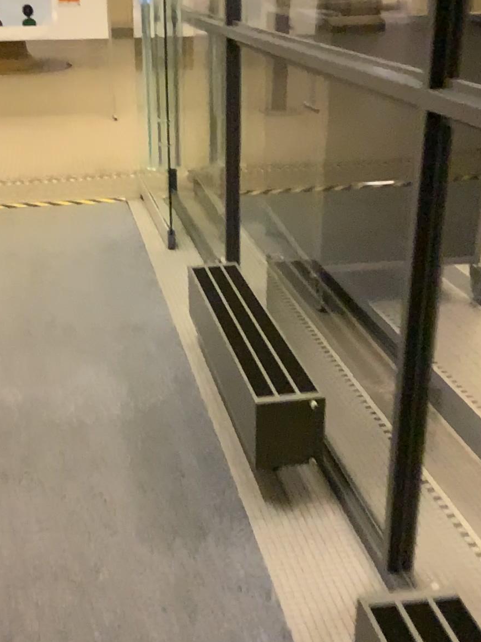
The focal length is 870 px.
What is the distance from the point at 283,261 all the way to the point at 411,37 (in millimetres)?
1357

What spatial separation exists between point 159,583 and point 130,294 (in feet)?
6.59

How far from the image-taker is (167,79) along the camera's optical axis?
4455mm

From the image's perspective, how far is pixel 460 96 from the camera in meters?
1.58

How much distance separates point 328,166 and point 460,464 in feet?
5.31

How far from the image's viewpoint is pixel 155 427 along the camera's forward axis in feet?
9.24

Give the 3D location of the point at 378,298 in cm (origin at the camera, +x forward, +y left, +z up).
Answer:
(389, -61, 10)

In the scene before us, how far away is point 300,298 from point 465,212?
173 cm

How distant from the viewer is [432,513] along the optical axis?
245 cm

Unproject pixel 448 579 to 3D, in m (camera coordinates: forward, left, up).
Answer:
(2.19, -0.52, -0.64)

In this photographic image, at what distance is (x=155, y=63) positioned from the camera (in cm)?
442

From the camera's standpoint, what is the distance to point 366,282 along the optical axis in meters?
4.07

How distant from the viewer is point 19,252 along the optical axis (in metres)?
4.50

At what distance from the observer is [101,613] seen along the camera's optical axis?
2.00m

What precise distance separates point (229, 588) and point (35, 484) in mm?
720

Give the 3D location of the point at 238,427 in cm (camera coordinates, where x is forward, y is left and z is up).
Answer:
(279, 1, -34)

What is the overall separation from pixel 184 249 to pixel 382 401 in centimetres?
217

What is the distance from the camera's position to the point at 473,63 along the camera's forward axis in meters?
3.74
